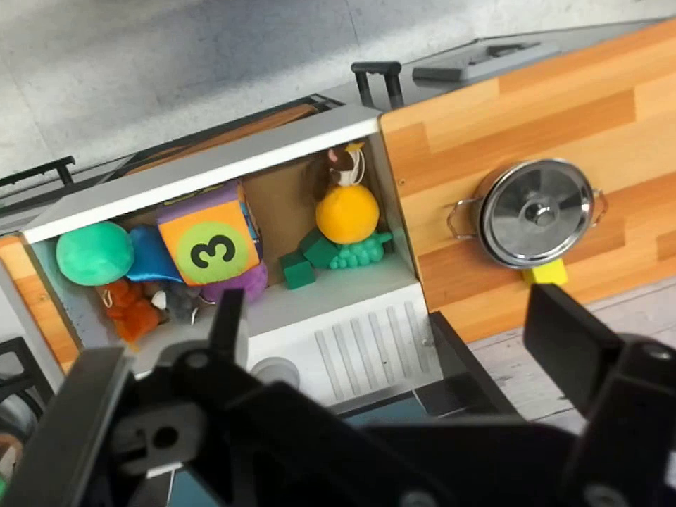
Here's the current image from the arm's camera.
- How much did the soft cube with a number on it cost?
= Can't tell from a photo.
- Looking at this photo, what's the depth of the orange ball at column 347, row 215? (in inches) No need to be exact. Digits only.
= 19
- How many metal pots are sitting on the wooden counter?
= Just one.
- What is the Euclidean distance between the lidded pot at column 537, row 213 and the number cube at column 210, row 243? (in inches) No need to be exact. Digits only.
= 11
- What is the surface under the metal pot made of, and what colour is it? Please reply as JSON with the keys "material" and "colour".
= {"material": "wood", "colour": "light brown"}
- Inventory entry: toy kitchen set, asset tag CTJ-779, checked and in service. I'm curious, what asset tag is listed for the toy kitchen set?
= CTJ-779
